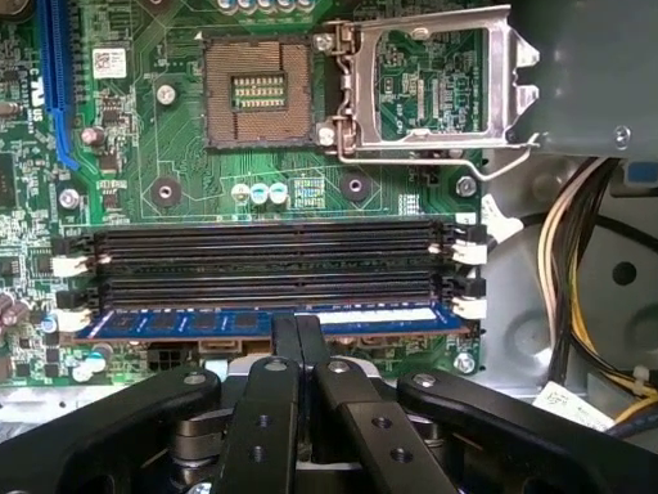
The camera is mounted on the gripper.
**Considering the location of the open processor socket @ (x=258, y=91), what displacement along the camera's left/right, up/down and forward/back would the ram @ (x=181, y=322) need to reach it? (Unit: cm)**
right: 3 centimetres, up: 9 centimetres and forward: 1 centimetre

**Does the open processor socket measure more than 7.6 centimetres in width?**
no

